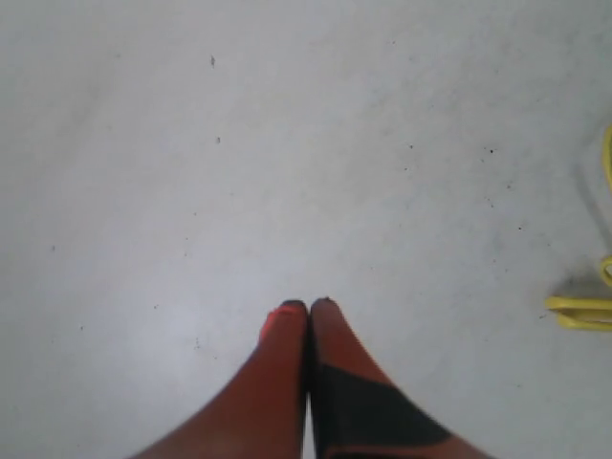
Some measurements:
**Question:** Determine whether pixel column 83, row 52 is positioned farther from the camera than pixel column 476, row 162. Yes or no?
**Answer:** yes

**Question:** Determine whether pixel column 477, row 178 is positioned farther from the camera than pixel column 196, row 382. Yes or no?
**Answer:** no

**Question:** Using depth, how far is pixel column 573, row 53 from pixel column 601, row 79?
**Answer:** 22 mm

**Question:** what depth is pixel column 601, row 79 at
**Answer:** 274 mm

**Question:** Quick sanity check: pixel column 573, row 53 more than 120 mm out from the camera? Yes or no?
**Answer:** yes

